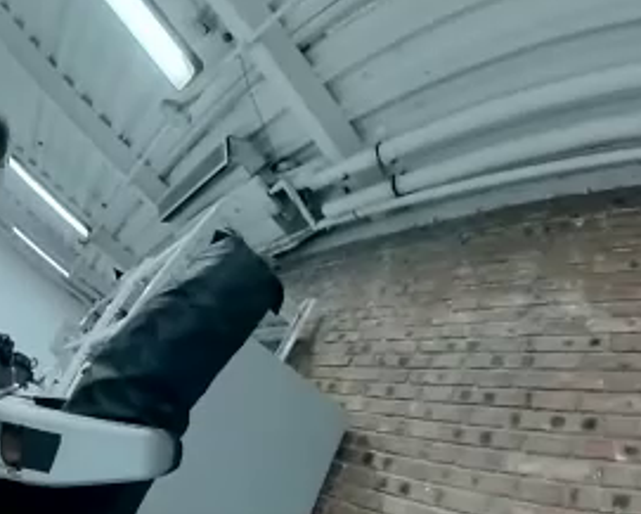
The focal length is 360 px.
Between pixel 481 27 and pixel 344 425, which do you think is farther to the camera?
pixel 481 27

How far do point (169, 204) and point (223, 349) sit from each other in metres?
3.03

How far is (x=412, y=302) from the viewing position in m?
1.38

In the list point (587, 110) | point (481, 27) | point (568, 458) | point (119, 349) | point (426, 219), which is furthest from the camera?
point (426, 219)

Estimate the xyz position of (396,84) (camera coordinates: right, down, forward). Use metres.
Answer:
(0.336, -0.876, 1.774)

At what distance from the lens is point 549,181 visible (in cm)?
131.6

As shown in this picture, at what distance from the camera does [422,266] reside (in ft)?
4.99

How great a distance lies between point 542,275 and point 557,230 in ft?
0.79

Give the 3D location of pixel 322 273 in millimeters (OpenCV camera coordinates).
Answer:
(11, 93, 2099)

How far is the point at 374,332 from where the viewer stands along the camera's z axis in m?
1.40

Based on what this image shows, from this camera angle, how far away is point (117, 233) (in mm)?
4284

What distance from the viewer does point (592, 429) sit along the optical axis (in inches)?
23.25

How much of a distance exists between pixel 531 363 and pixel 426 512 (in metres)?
0.51

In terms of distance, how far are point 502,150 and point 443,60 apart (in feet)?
1.96

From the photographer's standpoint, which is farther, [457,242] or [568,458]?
[457,242]

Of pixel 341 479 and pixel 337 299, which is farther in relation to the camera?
pixel 337 299

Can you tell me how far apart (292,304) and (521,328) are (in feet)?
3.43

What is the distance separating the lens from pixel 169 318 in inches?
8.43

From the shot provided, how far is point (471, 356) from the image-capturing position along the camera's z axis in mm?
996

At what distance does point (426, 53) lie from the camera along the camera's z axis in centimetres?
158.9

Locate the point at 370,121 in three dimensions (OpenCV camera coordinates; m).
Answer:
(0.245, -0.745, 1.993)

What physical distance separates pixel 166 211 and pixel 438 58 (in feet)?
7.57

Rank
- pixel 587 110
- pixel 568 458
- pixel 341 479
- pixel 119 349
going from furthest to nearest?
pixel 587 110 → pixel 341 479 → pixel 568 458 → pixel 119 349
